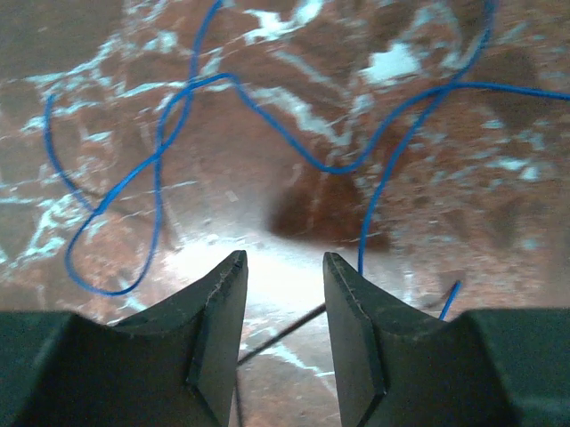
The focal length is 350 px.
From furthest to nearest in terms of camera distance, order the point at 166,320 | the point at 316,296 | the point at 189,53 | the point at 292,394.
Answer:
the point at 292,394, the point at 316,296, the point at 189,53, the point at 166,320

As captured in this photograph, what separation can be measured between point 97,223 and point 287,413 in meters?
0.149

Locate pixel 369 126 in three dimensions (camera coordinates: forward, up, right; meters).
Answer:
(0.145, 0.037, 0.034)

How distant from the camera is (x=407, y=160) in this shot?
145 mm

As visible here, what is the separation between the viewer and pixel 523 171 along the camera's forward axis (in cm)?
13.8

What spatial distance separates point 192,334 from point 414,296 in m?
0.118

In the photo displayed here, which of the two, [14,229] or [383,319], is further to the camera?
[14,229]

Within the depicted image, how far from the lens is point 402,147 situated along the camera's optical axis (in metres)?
0.144

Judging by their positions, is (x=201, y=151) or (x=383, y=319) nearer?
(x=383, y=319)

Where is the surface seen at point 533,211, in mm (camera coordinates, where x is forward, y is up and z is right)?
(141, 2, 100)

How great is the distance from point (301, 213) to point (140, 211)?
0.275 feet

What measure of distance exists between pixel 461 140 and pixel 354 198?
0.159 ft

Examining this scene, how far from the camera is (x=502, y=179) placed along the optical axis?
0.459 feet

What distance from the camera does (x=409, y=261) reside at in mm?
157

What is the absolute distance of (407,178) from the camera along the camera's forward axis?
0.484 ft

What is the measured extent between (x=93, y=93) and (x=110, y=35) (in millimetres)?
28

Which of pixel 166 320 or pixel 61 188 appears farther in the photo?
pixel 61 188

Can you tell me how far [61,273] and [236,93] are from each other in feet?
0.487

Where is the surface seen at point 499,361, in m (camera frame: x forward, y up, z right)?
(0.032, -0.013, 0.019)

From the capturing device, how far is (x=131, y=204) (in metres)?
0.179

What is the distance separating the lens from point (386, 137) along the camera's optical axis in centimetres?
14.4

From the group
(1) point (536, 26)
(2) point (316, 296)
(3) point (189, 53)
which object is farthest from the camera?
(2) point (316, 296)

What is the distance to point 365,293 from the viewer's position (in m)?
0.096
